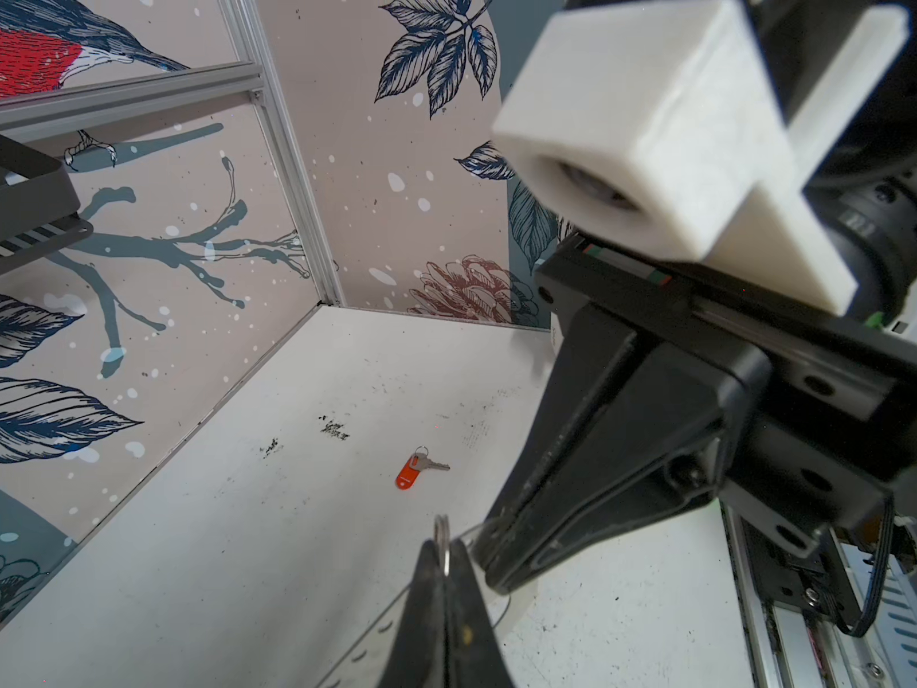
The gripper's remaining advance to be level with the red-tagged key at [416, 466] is 12.6 in.
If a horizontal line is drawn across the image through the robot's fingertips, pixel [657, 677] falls below it.
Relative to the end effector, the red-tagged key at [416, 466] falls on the left.
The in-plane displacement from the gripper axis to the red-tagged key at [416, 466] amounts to 1.0 in to the left and 11.1 in down.
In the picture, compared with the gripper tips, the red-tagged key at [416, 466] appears higher.
